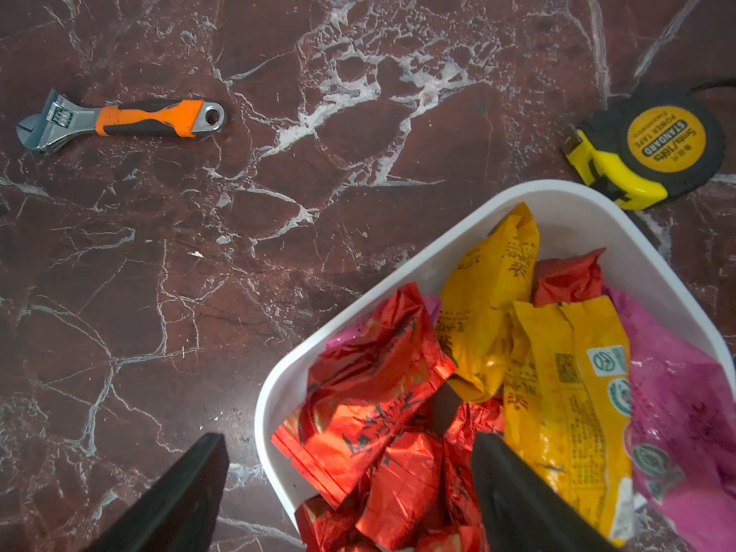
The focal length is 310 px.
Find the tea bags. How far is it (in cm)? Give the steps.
Location: (391, 396)
Opposite edges: (297, 468), (428, 314)
Span in pixels = √((428 − 297)² + (468 − 314)²) = 202 px
Actual span ≈ 11.5 cm
Depth = focal length × actual span / span in pixels = 310 × 11.5 / 202 = 17.6 cm
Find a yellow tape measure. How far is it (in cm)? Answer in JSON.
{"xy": [648, 143], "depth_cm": 19.5}
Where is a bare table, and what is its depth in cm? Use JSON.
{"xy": [152, 285], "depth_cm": 27.3}
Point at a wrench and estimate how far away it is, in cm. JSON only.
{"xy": [122, 119], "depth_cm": 26.9}
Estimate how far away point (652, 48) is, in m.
0.229
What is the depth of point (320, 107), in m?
0.260
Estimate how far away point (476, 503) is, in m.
0.161
